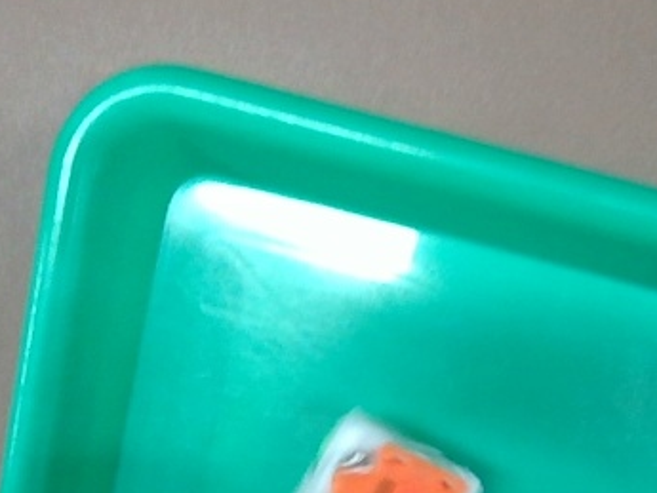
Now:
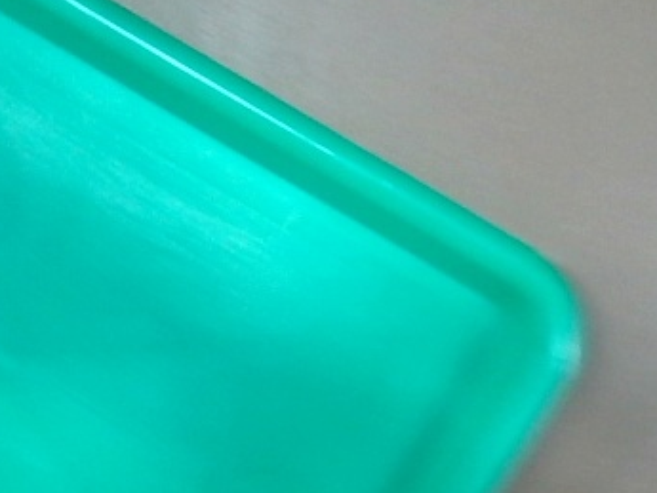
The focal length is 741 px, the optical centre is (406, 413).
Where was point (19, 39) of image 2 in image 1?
[591, 288]
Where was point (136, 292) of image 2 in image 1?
out of view
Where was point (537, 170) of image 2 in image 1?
out of view
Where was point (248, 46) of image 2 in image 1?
out of view
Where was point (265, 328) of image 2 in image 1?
out of view
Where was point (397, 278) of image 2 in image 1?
out of view
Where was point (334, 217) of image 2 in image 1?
out of view
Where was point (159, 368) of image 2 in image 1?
out of view
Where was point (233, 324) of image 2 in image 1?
out of view
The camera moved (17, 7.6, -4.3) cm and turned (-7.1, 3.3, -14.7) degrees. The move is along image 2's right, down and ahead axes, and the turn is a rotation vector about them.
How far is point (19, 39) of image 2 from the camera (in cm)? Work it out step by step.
In image 1: (591, 288)
Lens distortion: small
Corrected for the turn = (591, 288) rotated by (7.1, -3.3, 14.7) degrees = (588, 241)
Disparity in x = 588 - 19 = 569 px
Pixels from centre = 588 - 406 = 182 px
Depth = (focal length * move right - pixels from centre * move ahead) / disparity = (741 * 17 - 182 * (-4.3)) / 569 = (12597 - (-782.6)) / 569 = 13379.6 / 569 = 23.5 cm
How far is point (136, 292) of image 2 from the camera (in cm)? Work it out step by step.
In image 1: out of view, so can't triangulate
Estimated depth ~ 25.3 cm
